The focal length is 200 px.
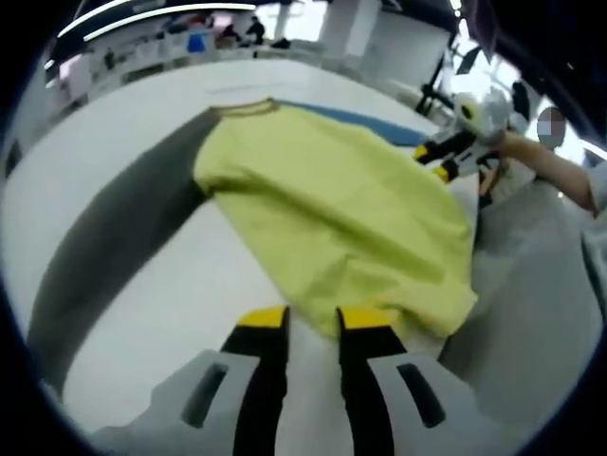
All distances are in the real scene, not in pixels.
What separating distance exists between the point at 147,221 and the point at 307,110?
328 mm

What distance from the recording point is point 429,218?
209mm

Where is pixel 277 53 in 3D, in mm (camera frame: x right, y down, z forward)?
(-419, -2125, 1850)

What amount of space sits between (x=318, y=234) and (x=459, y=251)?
171 mm

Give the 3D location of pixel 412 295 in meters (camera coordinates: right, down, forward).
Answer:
(0.079, 0.057, 0.136)

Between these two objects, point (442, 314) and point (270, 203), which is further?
point (270, 203)

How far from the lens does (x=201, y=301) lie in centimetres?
11.0

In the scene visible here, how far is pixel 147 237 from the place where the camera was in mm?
122

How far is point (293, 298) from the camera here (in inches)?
4.96

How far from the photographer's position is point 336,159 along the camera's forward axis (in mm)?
244

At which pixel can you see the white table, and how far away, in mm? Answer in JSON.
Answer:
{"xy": [199, 305], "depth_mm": 108}

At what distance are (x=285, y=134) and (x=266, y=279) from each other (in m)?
0.20

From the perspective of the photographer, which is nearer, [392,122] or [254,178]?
[254,178]

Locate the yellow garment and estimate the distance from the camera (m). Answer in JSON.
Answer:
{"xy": [332, 209], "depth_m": 0.173}

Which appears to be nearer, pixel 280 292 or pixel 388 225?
pixel 280 292

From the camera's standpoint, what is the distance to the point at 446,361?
0.11 m

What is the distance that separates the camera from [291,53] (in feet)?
6.07

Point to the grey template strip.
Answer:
(114, 256)

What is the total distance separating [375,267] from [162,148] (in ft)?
0.90

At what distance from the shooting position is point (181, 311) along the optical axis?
0.334 ft
